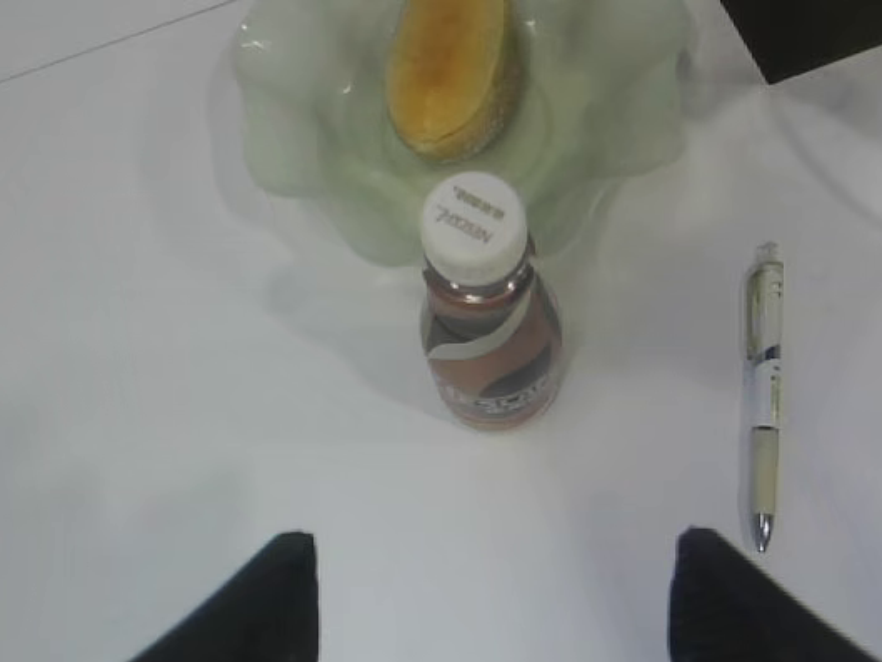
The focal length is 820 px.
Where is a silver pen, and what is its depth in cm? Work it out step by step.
Position in the image: (767, 279)
Opposite edges: (765, 245), (765, 551)
Size in pixels = 551 - 245 = 306 px
Physical size ~ 15.0 cm
Depth = focal length * physical size / size in pixels = 820 * 15.0 / 306 = 40.2 cm
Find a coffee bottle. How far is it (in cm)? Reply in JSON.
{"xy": [489, 317], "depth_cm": 27.5}
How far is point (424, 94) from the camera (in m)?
0.38
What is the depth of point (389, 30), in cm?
45.1
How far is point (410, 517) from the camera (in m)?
0.38
